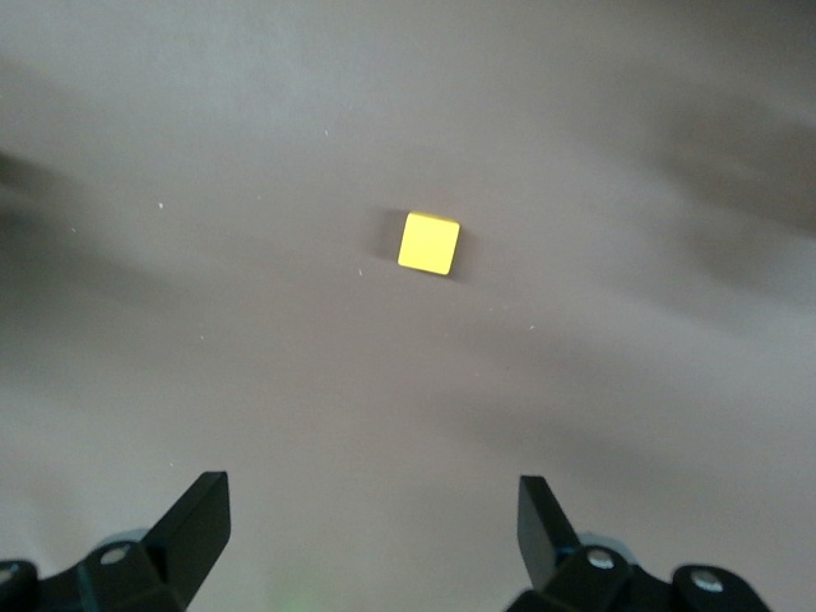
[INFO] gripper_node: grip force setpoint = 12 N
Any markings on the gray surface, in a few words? Scattered tiny white specks
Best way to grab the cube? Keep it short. Align jaws with two opposite sides
How far laterally do the gripper fingers have to travel to be aligned with the block at [430, 244]? Right by 0.032 m
What's the forward offset of the block at [430, 244] from the fingertips along the tool axis? Around 0.314 m
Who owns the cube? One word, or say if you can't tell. Unknown
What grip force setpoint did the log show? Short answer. 12 N
